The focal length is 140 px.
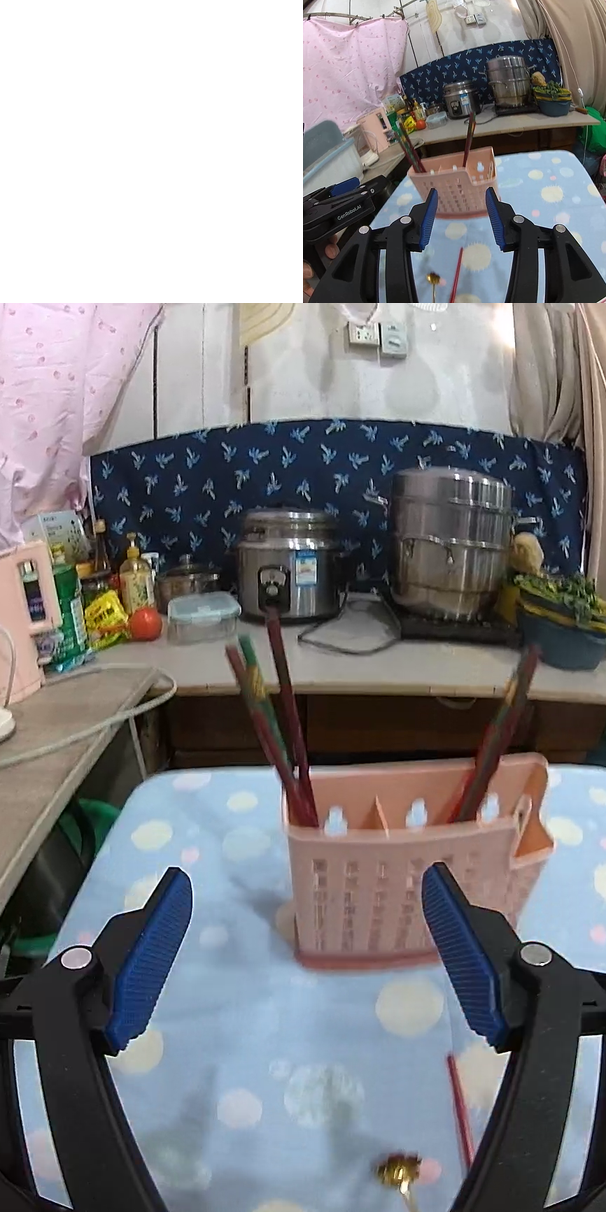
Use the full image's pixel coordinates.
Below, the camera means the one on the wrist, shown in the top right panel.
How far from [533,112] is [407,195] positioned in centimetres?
83.4

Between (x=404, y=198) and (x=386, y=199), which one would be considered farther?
(x=386, y=199)

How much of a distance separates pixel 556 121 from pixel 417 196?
0.741 meters

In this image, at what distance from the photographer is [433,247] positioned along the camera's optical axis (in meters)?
0.271

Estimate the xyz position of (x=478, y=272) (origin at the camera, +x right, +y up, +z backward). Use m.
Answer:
(0.041, -0.224, -0.195)

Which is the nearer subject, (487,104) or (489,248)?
(489,248)

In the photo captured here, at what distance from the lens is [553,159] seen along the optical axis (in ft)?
1.345

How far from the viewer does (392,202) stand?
1.498 feet

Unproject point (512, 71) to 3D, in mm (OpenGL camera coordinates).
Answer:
(331, 466, -694)

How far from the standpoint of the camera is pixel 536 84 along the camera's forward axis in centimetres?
79.4

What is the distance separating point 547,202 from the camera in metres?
0.277

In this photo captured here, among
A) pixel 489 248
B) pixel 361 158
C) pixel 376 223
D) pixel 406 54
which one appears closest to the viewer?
pixel 489 248

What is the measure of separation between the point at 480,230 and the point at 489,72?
85.3 cm

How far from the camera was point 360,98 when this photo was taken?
0.804 m

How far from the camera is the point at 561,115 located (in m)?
0.639

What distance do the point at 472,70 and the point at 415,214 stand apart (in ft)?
4.035

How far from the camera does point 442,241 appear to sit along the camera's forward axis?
282 mm
